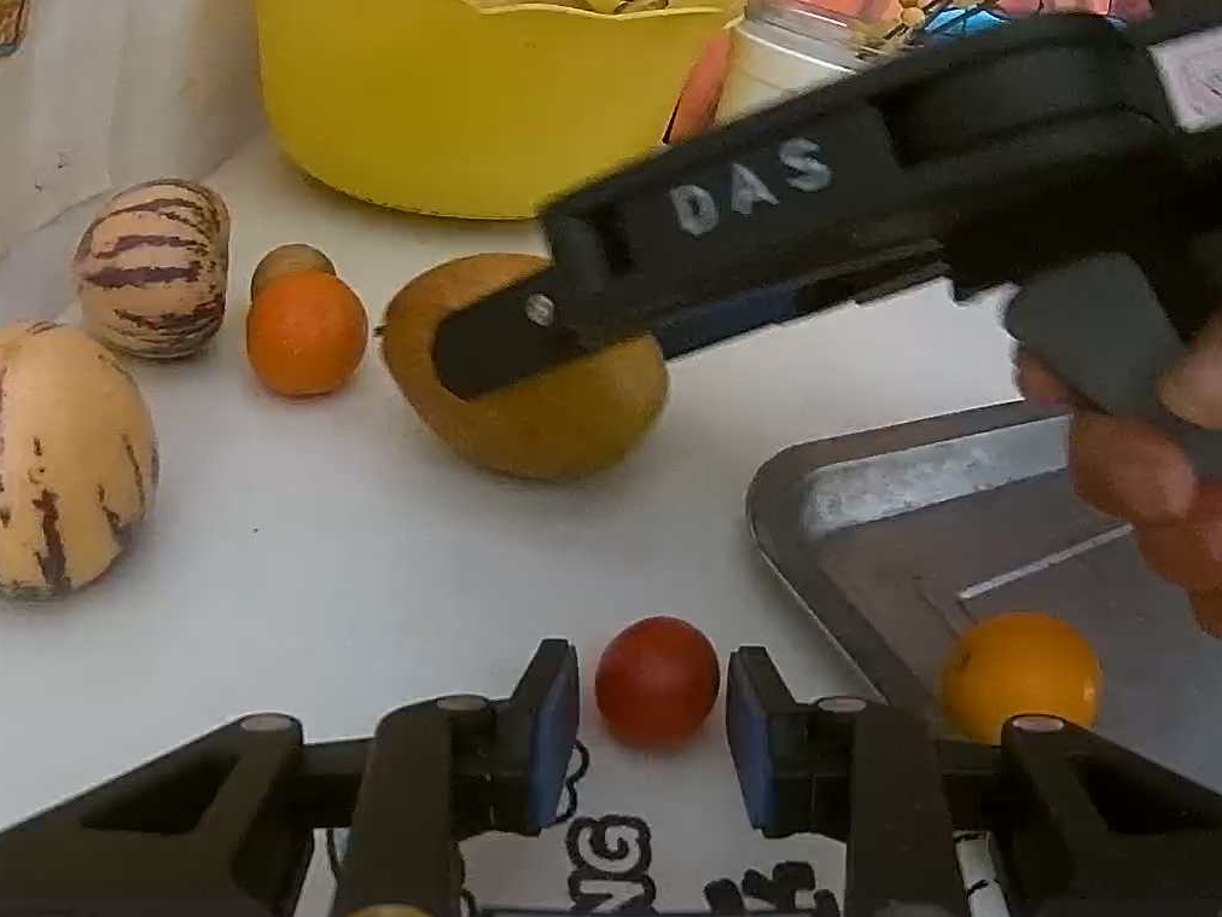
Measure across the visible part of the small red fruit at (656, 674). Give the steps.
Physical span ≈ 2.4 cm
Opposite edges: (656, 616), (656, 748)
Apparent span = 748 − 616 = 132 px
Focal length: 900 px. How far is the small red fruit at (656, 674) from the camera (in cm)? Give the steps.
Distance from the camera = focal length × physical span ÷ apparent span = 900 × 2.4 ÷ 132 = 16.4 cm
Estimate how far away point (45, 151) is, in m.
0.198
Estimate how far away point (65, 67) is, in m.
0.195
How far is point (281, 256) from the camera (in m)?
0.238
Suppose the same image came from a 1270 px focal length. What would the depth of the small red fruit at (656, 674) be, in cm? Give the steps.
Distance from the camera = focal length × physical span ÷ apparent span = 1270 × 2.4 ÷ 132 = 23.1 cm
